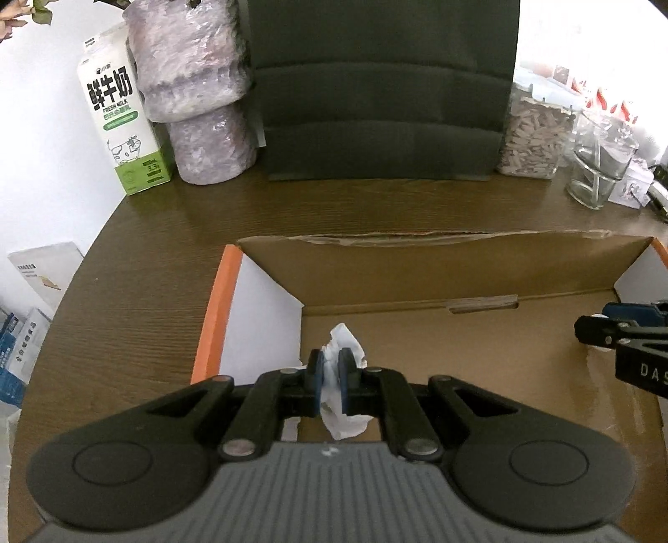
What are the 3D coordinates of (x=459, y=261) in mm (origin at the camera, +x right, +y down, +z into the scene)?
(79, -11, 179)

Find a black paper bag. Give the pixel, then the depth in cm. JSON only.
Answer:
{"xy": [380, 92], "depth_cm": 26.0}

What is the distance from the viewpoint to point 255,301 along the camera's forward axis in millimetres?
164

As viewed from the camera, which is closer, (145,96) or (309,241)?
(309,241)

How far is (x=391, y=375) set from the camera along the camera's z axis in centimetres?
10.0

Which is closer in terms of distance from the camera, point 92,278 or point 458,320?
point 458,320

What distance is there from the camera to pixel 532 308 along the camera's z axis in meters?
0.203

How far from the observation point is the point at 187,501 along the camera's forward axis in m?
0.039

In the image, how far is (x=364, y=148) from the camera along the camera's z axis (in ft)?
1.007

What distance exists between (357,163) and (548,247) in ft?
0.711

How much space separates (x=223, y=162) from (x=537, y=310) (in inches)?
13.83

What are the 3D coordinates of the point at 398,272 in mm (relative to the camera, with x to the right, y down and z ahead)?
(41, -5, 186)

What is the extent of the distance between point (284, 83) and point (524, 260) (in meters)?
0.260

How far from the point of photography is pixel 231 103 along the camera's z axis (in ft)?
0.939

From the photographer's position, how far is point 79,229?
53.8 cm

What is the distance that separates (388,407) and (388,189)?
0.906 feet

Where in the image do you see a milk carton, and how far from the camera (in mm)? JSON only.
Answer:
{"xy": [123, 125], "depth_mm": 285}

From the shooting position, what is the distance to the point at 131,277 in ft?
0.846

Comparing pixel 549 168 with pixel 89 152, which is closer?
pixel 549 168

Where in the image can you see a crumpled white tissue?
(345, 422)

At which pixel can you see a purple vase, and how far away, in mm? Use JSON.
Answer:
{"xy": [196, 92], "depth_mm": 248}

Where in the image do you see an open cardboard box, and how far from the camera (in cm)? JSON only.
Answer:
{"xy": [418, 276], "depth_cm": 18.9}
